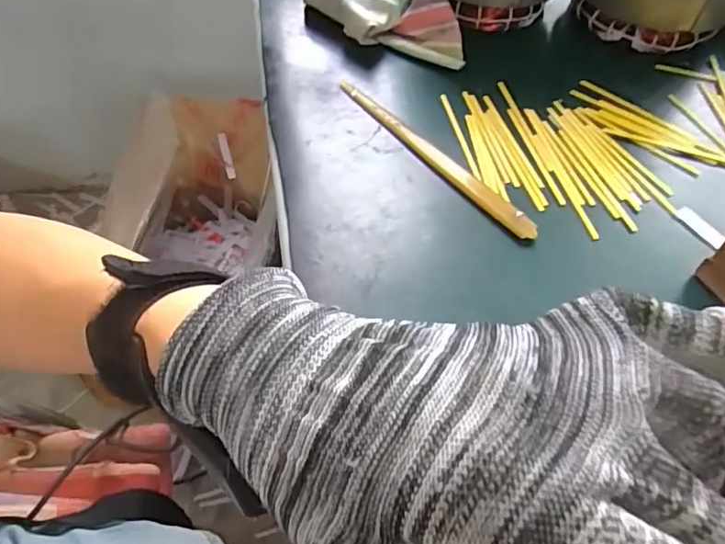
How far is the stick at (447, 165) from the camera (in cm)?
43.7
